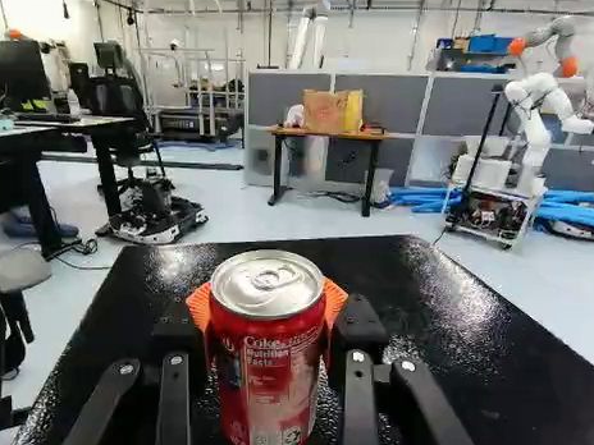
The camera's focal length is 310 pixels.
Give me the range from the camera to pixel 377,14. Roughly 6675 millimetres.
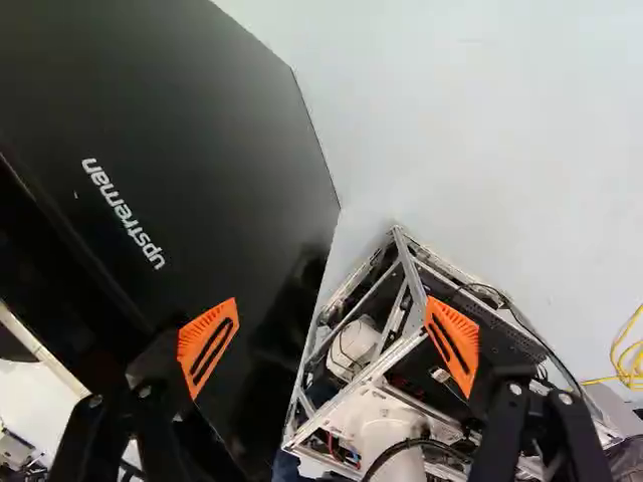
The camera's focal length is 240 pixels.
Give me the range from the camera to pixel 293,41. Roughly 694 millimetres.
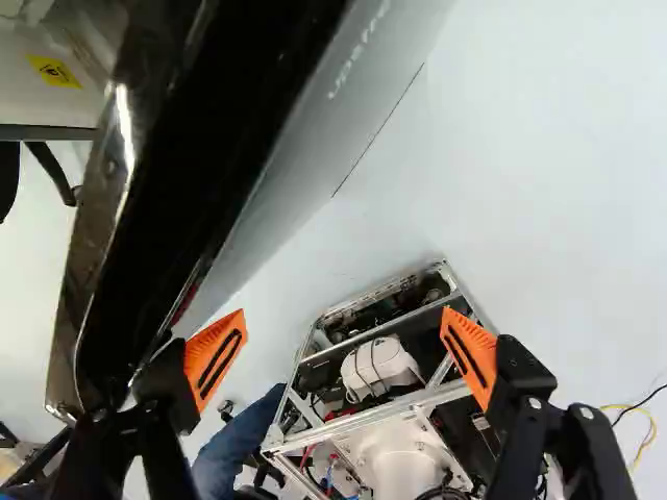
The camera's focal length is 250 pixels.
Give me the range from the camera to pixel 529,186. Roughly 787 millimetres.
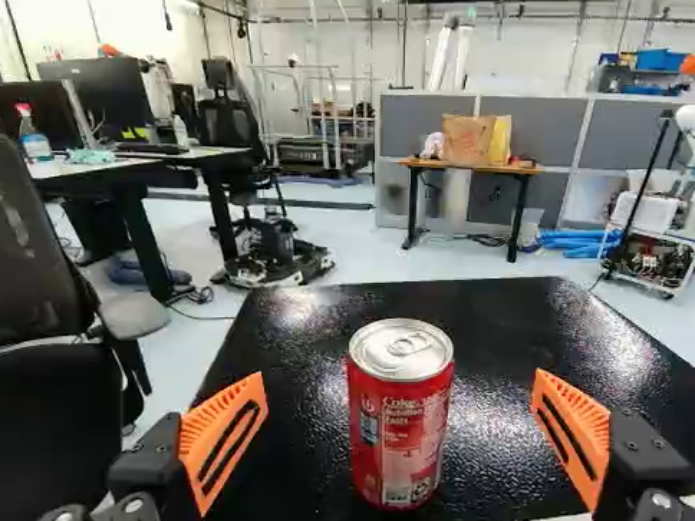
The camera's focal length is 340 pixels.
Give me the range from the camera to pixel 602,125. Roughly 2566 millimetres.
